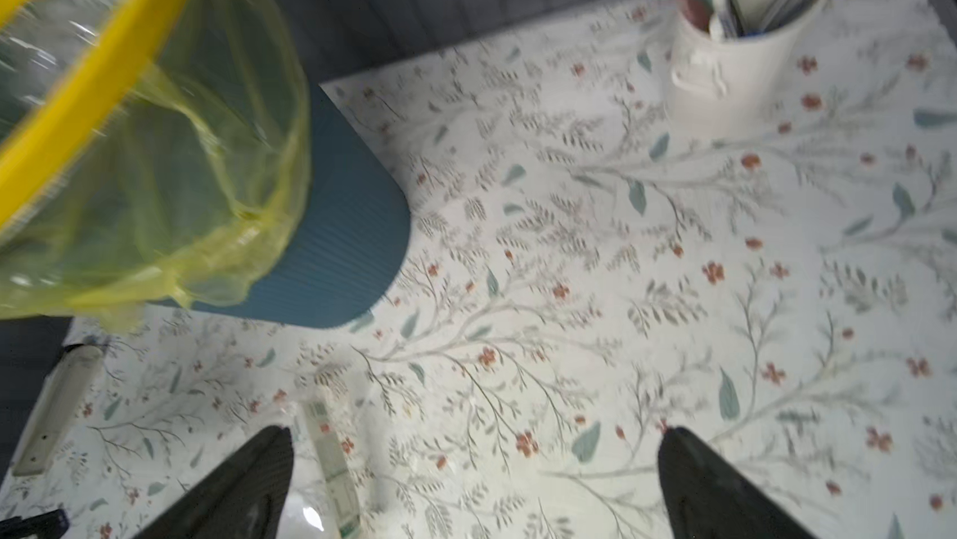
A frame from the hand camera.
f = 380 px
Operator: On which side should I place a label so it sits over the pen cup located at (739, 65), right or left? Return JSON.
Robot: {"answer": "right"}
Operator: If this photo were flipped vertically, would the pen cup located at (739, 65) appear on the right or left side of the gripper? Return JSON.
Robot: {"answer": "right"}
